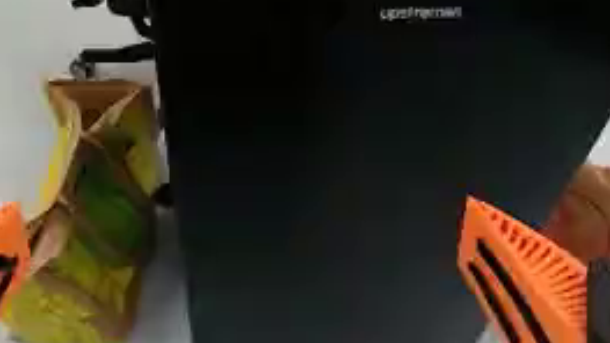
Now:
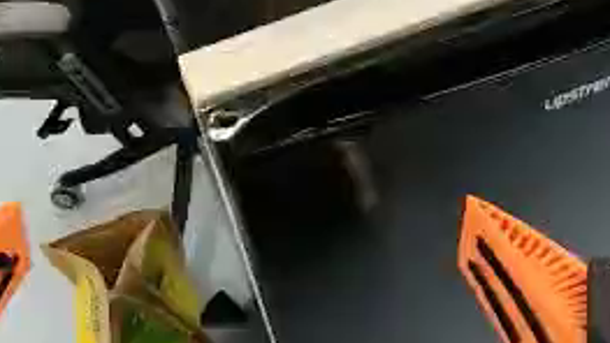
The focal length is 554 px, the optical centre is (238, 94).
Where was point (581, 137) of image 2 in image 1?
[411, 55]
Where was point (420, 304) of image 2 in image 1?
[276, 155]
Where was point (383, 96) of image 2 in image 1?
out of view
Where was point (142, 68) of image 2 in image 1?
out of view
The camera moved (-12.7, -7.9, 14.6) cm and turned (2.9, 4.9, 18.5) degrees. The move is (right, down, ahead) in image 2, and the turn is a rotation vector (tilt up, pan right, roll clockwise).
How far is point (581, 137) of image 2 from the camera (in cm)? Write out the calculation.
Same point in image 1: (411, 55)
Lens distortion: small
Without the rotation = (411, 55) rotated by (-2.9, -4.9, -18.5) degrees = (344, 39)
Shift in x = 344 - 581 = -237 px
Pixels from centre = 344 - 238 = 106 px
Depth = (focal length * move right - pixels from centre * move ahead) / shift = (554 * (-12.7) - 106 * 14.6) / (-237) = (-7035.8 - 1547.6) / (-237) = -8583.4 / (-237) = 36.2 cm
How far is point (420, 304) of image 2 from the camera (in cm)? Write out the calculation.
Same point in image 1: (276, 155)
Lens distortion: small
Without the rotation = (276, 155) rotated by (-2.9, -4.9, -18.5) degrees = (251, 175)
Shift in x = 251 - 420 = -169 px
Pixels from centre = 251 - 238 = 13 px
Depth = (focal length * move right - pixels from centre * move ahead) / shift = (554 * (-12.7) - 13 * 14.6) / (-169) = (-7035.8 - 189.8) / (-169) = -7225.6 / (-169) = 42.8 cm
